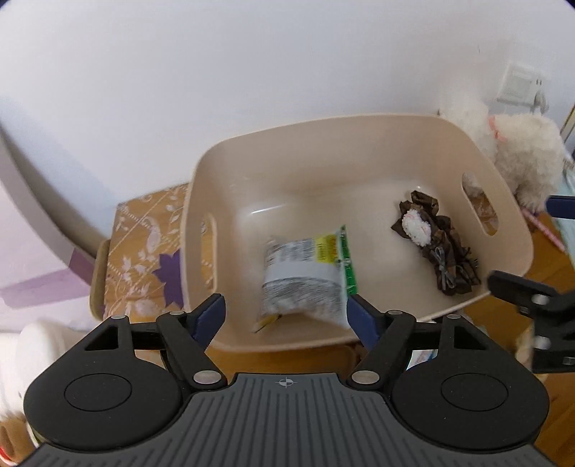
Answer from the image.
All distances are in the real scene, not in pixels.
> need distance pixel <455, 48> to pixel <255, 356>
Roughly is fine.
40 cm
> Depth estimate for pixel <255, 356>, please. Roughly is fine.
23 cm
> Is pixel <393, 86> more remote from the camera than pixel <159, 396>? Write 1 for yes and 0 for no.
1
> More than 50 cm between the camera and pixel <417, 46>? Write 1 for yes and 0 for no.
0
